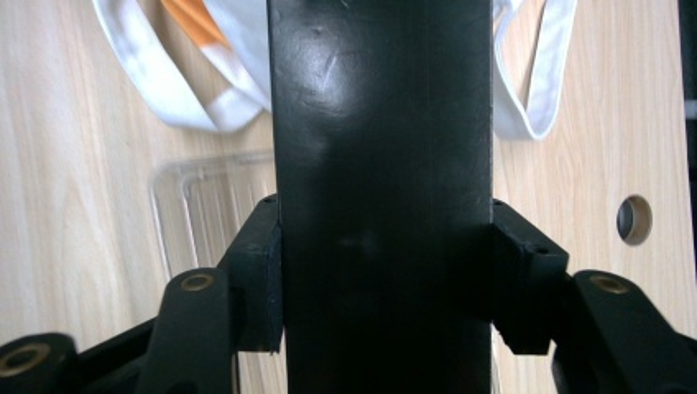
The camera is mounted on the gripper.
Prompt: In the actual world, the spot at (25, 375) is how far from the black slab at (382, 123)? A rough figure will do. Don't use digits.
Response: seventy-two millimetres

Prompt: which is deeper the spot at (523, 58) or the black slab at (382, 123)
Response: the spot at (523, 58)

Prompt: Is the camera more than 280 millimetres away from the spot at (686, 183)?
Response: yes

